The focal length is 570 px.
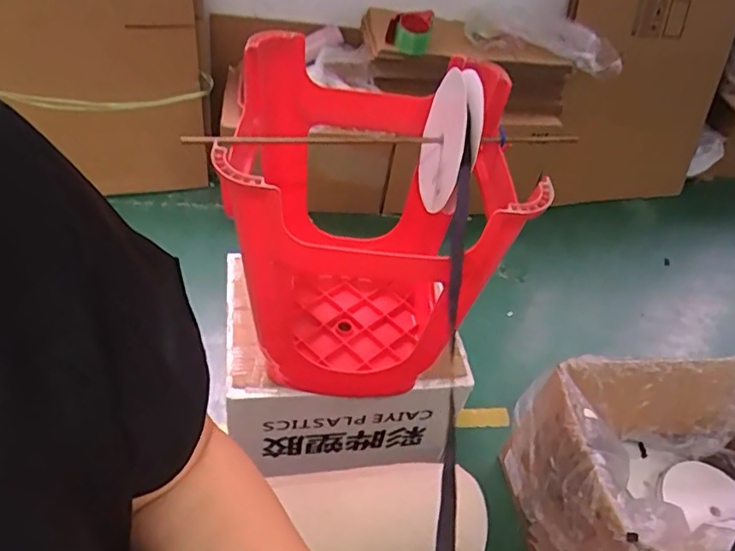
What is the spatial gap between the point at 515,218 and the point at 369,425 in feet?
1.855

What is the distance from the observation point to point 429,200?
83.0 cm

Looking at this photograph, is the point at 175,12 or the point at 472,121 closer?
the point at 472,121

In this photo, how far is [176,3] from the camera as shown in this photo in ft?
4.699

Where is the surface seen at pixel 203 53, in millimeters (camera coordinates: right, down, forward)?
(-447, -604, 1562)

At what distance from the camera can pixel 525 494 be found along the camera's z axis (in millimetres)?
1090

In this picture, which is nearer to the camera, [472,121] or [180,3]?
[472,121]

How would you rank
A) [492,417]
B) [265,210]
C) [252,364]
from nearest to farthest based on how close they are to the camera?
[265,210], [252,364], [492,417]

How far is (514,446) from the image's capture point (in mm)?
1154

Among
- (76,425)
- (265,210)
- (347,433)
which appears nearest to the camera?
(76,425)

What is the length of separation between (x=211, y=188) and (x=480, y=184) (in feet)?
3.534

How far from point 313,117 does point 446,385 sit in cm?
49.0

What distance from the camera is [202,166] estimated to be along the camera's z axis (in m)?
1.686

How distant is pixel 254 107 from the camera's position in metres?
0.803

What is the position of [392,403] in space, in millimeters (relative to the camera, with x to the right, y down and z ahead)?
(42, 219, 983)

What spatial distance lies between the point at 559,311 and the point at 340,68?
0.877 metres

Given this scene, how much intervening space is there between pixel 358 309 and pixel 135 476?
768 mm

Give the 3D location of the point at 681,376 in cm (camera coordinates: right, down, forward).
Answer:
(57.0, 18.3, 104.4)

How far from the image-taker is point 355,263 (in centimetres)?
109.6

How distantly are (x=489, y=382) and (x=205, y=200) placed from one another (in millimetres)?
966

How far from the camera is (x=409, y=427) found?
106.4cm

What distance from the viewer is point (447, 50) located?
1477mm

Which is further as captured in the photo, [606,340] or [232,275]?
[606,340]
